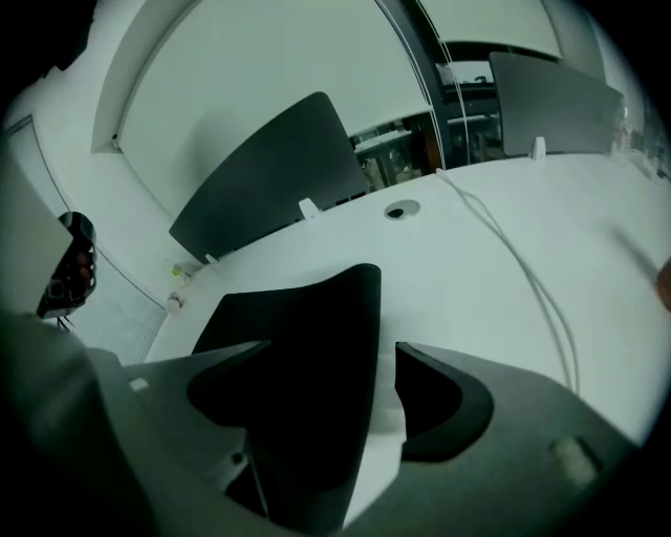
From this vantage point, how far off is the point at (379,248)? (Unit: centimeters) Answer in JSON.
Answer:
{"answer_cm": 23.9}
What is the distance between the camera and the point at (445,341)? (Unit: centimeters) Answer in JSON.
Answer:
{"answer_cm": 12.9}
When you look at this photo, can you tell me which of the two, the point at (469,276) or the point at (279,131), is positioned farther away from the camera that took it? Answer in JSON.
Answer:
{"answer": "point at (279,131)"}
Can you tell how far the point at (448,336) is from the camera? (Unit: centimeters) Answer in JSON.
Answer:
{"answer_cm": 13.0}
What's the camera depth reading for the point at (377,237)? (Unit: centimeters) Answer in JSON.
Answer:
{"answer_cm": 25.4}
